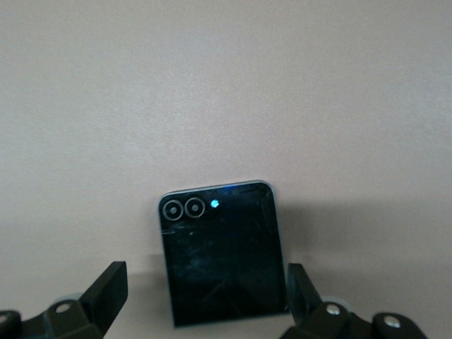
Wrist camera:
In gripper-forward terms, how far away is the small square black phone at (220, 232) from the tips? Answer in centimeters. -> About 1.0 cm.
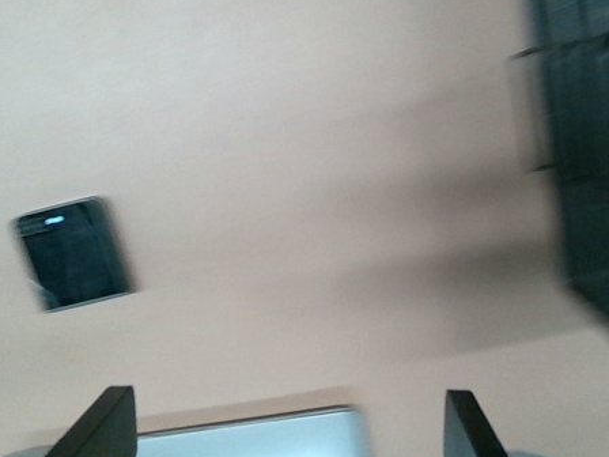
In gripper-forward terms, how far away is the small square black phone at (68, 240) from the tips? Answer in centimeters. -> About 26.6 cm.
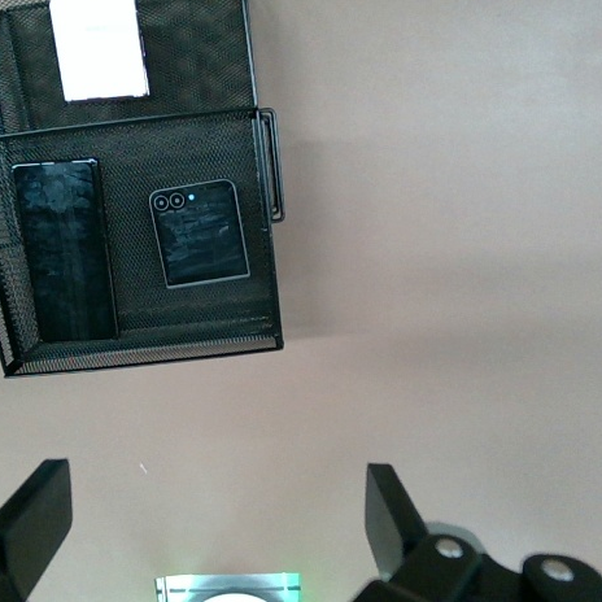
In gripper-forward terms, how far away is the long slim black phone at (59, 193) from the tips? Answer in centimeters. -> About 26.4 cm.
